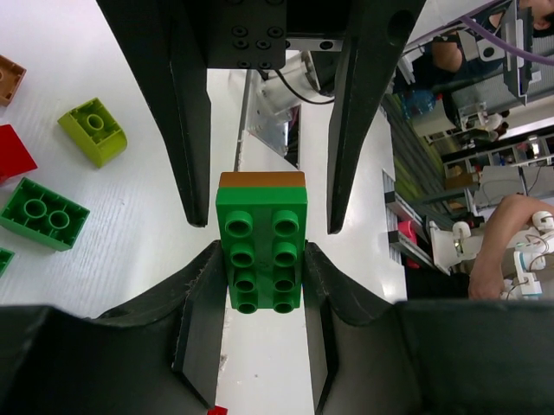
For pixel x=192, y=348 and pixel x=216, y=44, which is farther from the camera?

pixel x=216, y=44

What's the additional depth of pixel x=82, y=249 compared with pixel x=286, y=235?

0.144 m

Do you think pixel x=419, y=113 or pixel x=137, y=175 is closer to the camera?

pixel x=137, y=175

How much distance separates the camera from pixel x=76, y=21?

0.301 m

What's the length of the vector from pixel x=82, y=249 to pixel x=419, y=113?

4.563 m

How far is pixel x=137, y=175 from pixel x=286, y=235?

0.242 m

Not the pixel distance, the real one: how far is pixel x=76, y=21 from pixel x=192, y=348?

0.338 m

